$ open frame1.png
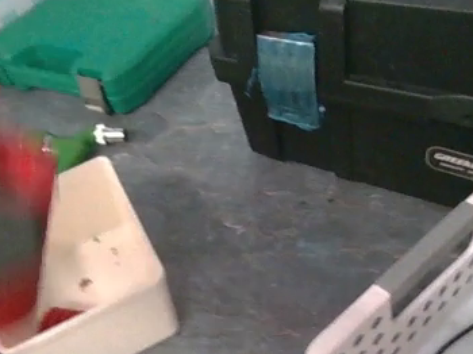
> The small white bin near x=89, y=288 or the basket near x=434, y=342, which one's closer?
basket
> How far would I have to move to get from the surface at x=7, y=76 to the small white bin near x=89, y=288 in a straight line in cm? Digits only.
36.2
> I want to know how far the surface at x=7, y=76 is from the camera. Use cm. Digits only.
65.3
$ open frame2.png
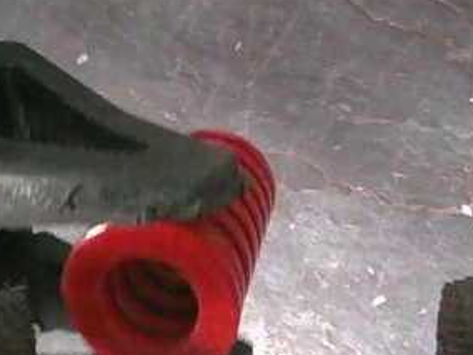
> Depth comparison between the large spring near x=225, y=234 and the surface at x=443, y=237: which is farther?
surface at x=443, y=237
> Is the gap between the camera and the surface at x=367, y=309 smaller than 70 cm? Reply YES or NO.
YES
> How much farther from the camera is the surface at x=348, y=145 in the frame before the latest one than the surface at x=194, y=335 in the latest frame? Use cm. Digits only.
30.4
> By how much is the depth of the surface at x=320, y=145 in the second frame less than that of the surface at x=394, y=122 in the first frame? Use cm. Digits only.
5.3
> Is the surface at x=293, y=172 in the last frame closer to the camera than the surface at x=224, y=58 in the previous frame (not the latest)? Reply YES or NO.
YES
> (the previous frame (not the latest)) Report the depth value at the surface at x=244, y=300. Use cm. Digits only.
38.0
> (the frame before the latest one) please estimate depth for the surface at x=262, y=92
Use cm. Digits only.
40.3
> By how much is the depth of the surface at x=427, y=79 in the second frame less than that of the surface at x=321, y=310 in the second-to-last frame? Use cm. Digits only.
6.8
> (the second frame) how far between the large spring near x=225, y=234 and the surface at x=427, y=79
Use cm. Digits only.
21.5
